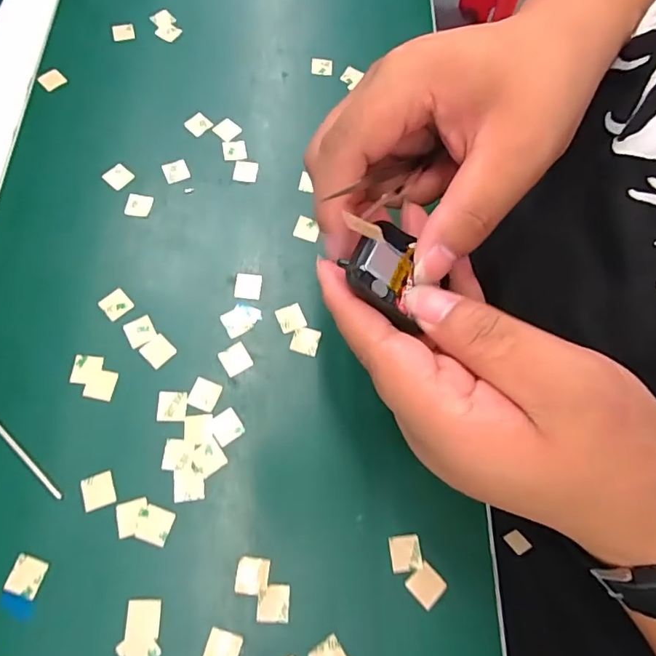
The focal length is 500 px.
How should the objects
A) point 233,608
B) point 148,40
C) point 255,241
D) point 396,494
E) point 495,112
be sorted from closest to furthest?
point 495,112 < point 233,608 < point 396,494 < point 255,241 < point 148,40

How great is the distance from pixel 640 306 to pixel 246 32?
1.094 ft

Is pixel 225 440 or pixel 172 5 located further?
pixel 172 5

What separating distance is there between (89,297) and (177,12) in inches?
9.60

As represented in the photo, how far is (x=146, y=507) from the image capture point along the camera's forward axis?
259 millimetres

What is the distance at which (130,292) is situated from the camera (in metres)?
0.296

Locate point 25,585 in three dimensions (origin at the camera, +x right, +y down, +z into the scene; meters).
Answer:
(-0.145, 0.122, 0.242)

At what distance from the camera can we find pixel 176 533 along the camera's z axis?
0.257m

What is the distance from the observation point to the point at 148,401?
0.908 feet

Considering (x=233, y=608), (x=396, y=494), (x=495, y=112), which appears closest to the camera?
(x=495, y=112)

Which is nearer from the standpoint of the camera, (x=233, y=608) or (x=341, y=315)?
(x=341, y=315)

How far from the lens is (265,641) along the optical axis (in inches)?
9.68

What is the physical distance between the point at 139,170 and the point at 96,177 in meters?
0.028

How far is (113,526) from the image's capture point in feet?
0.837

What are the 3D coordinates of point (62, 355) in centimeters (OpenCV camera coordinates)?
(-15.0, 1.5, 27.9)

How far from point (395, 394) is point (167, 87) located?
293mm

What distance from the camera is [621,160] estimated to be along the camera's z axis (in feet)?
0.770

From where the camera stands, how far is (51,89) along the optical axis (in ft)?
1.111

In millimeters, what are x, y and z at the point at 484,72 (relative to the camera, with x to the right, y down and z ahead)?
(60, -99, 189)

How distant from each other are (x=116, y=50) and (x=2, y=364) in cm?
24.6

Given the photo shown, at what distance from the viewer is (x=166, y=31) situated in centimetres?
36.6

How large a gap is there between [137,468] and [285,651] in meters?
0.113
